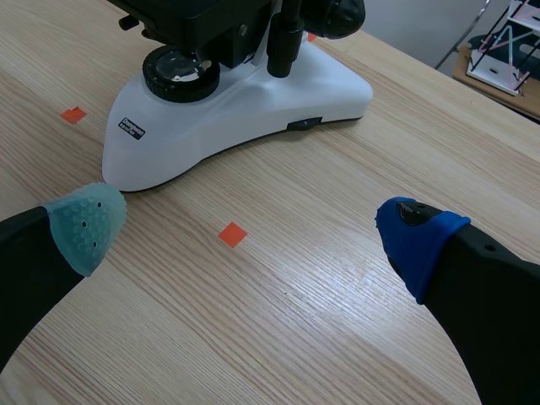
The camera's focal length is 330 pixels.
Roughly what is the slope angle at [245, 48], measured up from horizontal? 80 degrees
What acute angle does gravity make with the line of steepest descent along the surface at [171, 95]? 20 degrees
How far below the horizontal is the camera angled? 61 degrees
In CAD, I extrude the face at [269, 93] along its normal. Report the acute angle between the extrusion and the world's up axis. 32 degrees
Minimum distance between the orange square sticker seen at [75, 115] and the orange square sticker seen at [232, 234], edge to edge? 193mm
